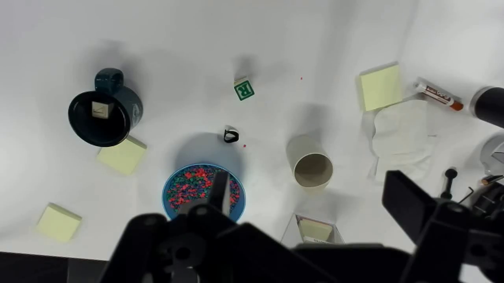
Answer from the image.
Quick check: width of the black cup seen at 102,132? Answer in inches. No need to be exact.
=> 5 in.
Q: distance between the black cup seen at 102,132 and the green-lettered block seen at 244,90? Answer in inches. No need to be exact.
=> 11 in.
